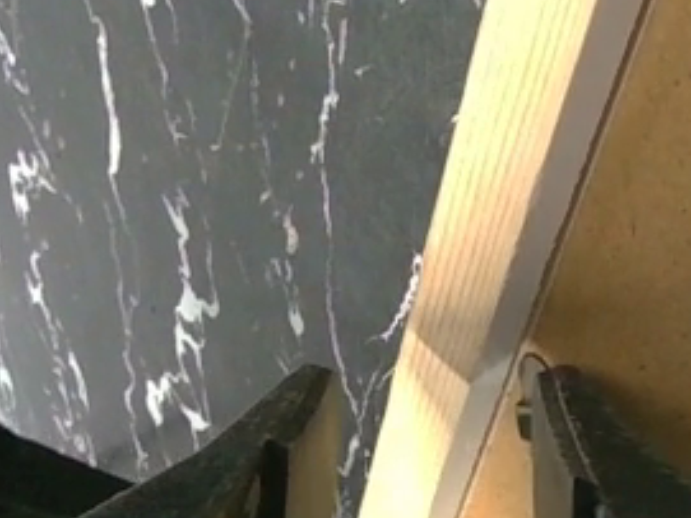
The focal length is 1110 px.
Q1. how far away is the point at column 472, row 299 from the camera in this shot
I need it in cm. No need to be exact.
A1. 16

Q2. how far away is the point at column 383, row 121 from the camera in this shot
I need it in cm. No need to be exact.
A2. 19

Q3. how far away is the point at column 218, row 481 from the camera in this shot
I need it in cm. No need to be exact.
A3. 10

